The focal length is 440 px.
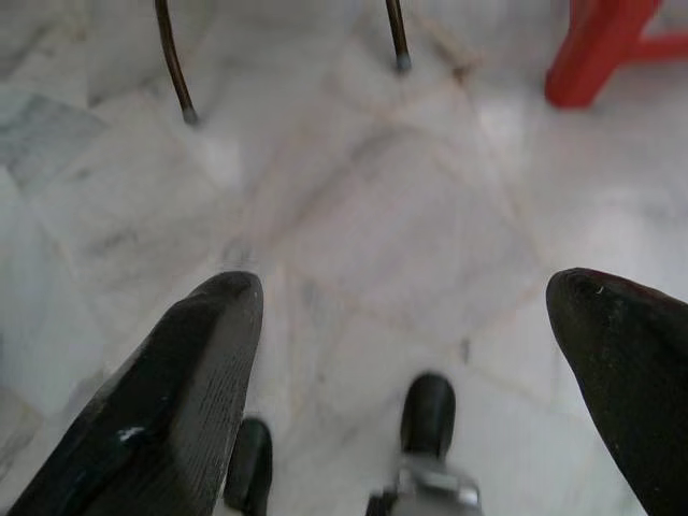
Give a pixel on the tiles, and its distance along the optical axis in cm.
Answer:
(226, 161), 84.4 cm

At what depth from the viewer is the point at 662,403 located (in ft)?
0.216

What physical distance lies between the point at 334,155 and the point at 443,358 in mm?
401

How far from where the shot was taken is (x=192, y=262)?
79.6 cm

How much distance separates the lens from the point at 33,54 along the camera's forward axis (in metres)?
0.987

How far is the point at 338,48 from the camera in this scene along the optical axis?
2.810 ft

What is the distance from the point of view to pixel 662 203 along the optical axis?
2.259 feet

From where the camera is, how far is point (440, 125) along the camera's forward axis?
0.768m

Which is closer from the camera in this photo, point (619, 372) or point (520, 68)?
point (619, 372)

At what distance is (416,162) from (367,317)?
0.281m

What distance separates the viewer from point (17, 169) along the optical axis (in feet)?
3.088

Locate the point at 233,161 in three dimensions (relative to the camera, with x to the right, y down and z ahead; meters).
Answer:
(-0.205, -0.176, 0.840)

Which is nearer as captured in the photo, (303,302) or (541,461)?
(541,461)

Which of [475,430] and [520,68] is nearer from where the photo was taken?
[475,430]

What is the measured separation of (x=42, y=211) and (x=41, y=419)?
41.2 centimetres

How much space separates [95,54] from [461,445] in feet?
3.455

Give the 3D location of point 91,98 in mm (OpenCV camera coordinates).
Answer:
(-530, -332, 933)

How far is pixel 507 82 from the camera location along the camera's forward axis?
30.66 inches
